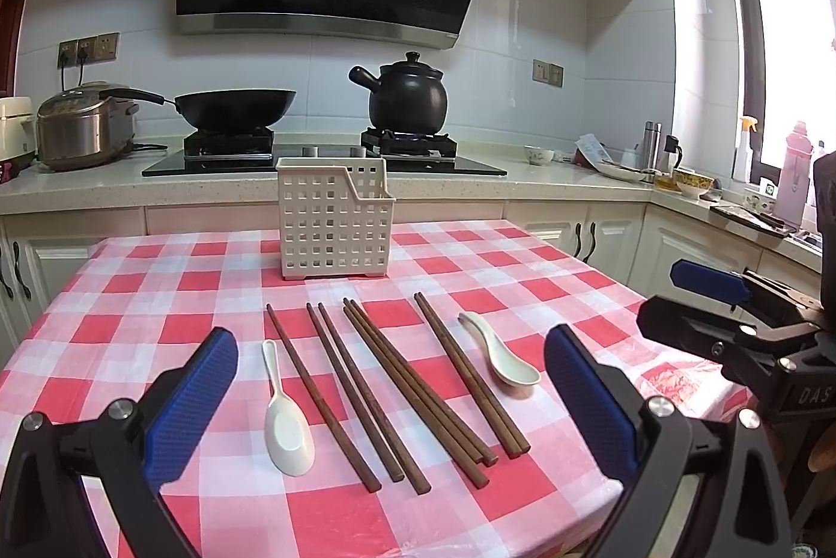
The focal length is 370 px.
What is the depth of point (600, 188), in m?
0.867
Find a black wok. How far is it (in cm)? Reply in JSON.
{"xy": [237, 110], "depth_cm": 73.6}
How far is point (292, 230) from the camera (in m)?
0.442
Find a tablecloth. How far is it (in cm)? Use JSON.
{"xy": [165, 312], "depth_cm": 35.1}
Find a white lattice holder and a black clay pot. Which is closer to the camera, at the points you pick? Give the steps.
White lattice holder: at (333, 228), depth ≈ 45.5 cm
Black clay pot: at (408, 98), depth ≈ 88.0 cm
Comparison: 45.5 < 88.0
Answer: white lattice holder
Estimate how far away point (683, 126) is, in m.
1.036
